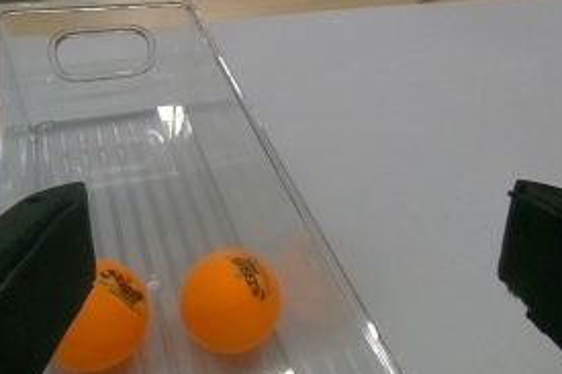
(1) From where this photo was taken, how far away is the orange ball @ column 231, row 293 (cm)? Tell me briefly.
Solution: The range from the camera to the orange ball @ column 231, row 293 is 16.2 cm.
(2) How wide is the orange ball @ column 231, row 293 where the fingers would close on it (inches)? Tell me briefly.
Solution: In reality, the orange ball @ column 231, row 293 is 1.5 in wide.
